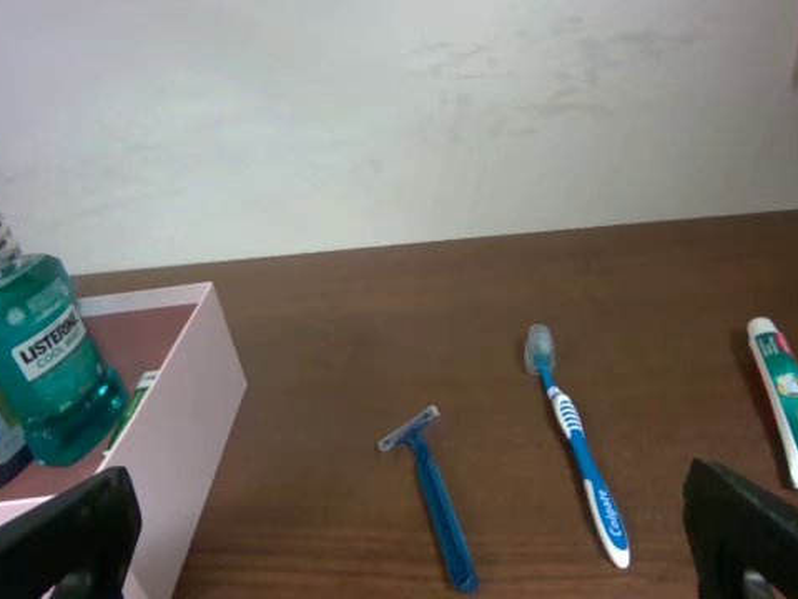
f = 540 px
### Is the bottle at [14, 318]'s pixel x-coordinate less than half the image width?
yes

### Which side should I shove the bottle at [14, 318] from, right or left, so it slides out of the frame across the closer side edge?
right

